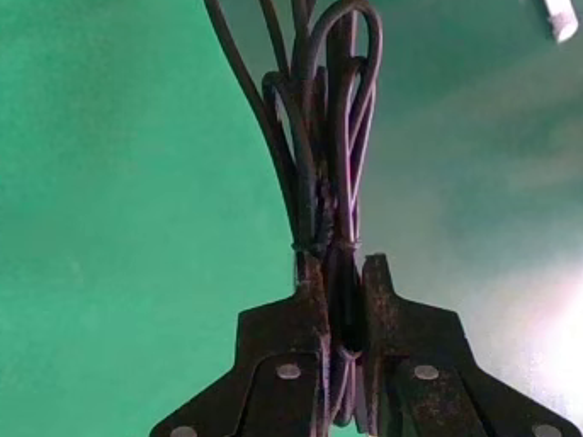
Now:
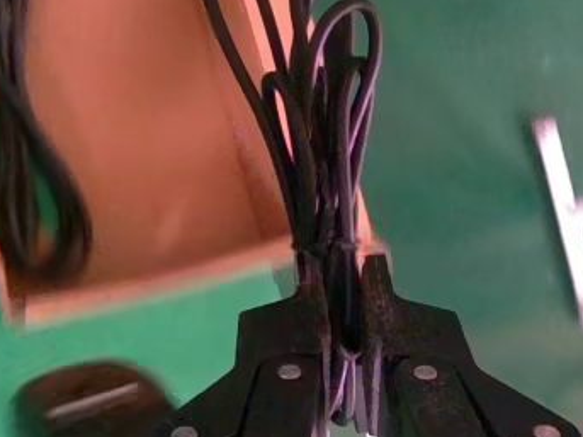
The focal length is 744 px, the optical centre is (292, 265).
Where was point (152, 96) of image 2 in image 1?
out of view
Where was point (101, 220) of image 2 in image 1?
out of view
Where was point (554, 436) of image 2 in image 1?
on the gripper
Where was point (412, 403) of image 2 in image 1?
on the gripper
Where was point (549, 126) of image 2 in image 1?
out of view
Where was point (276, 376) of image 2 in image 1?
on the gripper
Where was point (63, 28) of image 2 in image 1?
out of view
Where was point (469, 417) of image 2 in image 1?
on the gripper
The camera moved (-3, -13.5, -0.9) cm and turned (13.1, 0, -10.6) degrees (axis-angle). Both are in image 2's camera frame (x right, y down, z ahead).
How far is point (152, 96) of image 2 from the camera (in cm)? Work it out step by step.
Match in image 1: out of view, so can't triangulate
Depth ≈ 48.5 cm
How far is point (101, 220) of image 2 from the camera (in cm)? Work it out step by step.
Match in image 1: out of view, so can't triangulate
Depth ≈ 45.2 cm
